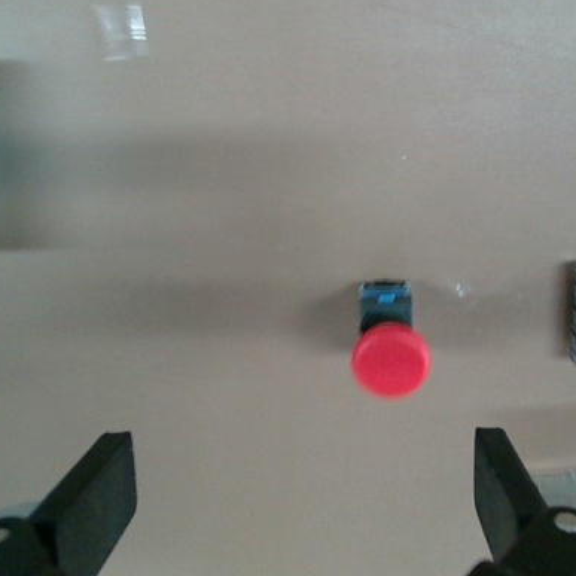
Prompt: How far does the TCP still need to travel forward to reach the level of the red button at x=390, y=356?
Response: 11.4 cm

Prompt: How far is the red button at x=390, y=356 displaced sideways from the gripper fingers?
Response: right by 3.3 cm

